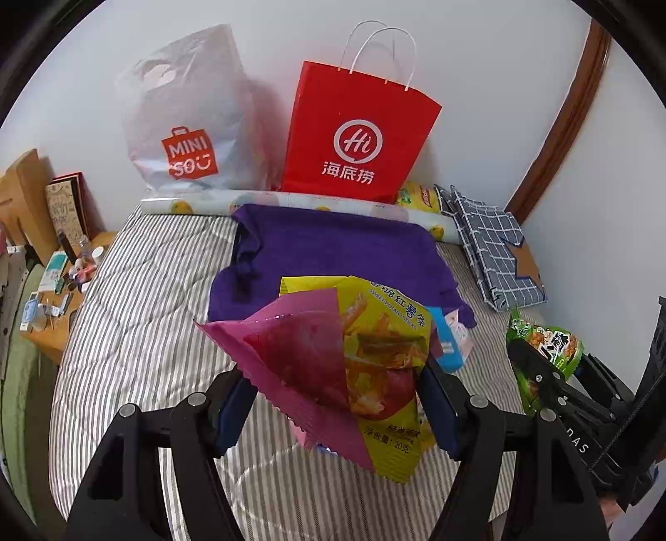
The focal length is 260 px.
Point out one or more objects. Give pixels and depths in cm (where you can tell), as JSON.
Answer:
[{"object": "red paper bag", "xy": [354, 137], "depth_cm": 38.7}, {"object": "purple towel", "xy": [333, 250], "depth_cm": 41.5}, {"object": "white MINISO plastic bag", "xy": [192, 121], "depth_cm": 27.6}, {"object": "striped bed", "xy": [137, 325], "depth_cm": 24.2}, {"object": "cluttered wooden nightstand", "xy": [54, 300]}]

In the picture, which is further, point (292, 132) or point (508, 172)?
point (508, 172)

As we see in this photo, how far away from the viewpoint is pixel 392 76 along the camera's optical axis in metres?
0.380

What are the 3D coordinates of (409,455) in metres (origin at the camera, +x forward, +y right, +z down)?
(0.086, 0.029, 0.072)

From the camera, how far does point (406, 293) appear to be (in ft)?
1.287

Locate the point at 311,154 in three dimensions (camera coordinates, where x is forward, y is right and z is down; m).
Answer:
(0.406, -0.048, -0.226)

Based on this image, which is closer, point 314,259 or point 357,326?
point 357,326

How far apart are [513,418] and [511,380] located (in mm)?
370

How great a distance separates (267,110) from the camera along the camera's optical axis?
1.342 ft

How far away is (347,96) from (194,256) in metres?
0.342

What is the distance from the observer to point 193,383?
0.225 metres

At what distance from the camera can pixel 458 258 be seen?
20.52 inches

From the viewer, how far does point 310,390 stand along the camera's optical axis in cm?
8.5

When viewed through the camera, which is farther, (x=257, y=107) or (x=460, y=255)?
(x=460, y=255)

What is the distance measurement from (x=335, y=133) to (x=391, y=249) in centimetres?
22.8

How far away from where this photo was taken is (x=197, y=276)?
12.45 inches

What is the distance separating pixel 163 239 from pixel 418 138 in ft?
1.525

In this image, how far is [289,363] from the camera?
84mm
